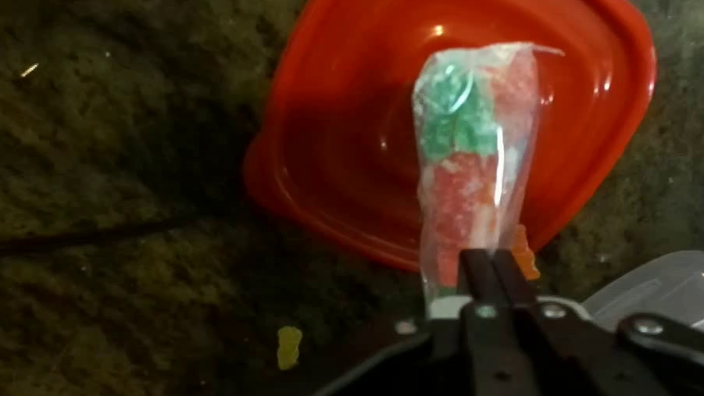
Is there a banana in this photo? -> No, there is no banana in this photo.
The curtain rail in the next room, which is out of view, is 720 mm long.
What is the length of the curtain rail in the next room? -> 720 mm
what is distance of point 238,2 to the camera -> 24.6 centimetres.
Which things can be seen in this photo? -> A red bowl, a clear bag of colourful sweets, a loose yellow sweet, an orange sweet, a clear plastic item, a dark mottled countertop and a black gripper are in view.
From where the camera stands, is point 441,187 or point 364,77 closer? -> Point 441,187.
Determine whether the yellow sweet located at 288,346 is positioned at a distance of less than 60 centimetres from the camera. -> Yes.
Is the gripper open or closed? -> The gripper looks closed, pinching the end of what it holds.
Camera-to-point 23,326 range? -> 33.1 centimetres.
